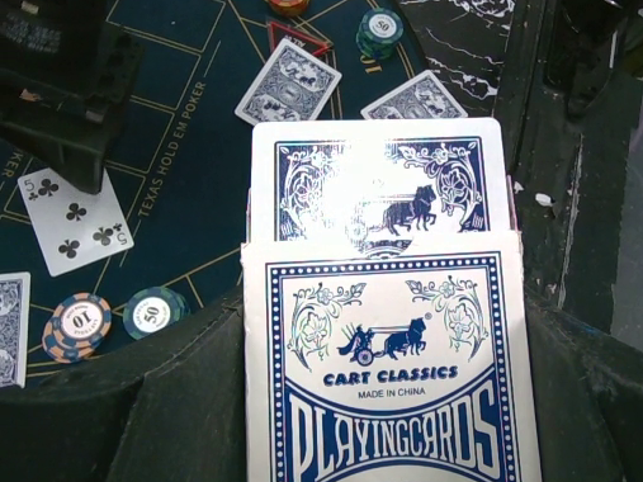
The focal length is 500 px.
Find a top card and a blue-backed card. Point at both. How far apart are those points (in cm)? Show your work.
Top card: pixel (294, 84), depth ~ 45.8 cm
Blue-backed card: pixel (373, 187), depth ~ 12.2 cm
Difference in the image plane ~ 15.0 cm
Depth difference = 45.8 - 12.2 = 33.6 cm
Distance = sqrt(difference in the image plane**2 + depth difference**2) = sqrt(15.0**2 + 33.6**2) = 36.8 cm
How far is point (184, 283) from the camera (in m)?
0.398
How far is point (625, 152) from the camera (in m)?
0.527
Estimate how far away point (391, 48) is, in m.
0.480
